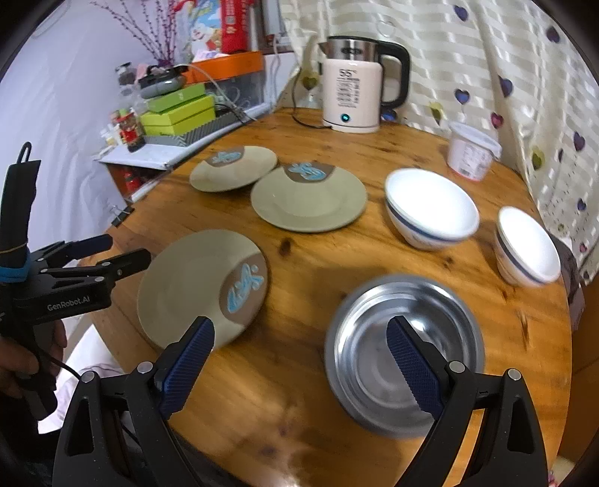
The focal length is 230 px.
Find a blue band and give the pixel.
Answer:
(416,229)

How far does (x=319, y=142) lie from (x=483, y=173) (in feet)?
1.14

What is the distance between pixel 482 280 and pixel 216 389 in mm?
301

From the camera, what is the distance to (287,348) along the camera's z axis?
184mm

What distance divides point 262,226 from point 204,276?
9.5 cm

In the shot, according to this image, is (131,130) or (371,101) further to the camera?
(131,130)

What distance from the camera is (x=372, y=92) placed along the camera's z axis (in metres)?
0.40

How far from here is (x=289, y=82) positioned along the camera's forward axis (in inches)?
20.72

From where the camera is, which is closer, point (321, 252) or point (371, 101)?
point (321, 252)

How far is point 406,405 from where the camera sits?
5.48 inches

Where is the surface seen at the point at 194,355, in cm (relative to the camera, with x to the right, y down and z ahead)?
(-4.4, 4.3, 8.4)

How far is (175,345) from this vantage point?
0.08 m

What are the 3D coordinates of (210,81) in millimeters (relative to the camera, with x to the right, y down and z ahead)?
(-268, -525, 514)

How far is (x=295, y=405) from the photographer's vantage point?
0.15m

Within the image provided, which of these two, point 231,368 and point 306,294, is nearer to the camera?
point 231,368

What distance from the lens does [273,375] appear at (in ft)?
0.56

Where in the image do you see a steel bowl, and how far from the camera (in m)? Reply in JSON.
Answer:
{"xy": [368, 359], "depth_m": 0.169}

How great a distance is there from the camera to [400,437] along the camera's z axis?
0.329 ft

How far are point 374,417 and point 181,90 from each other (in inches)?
29.02
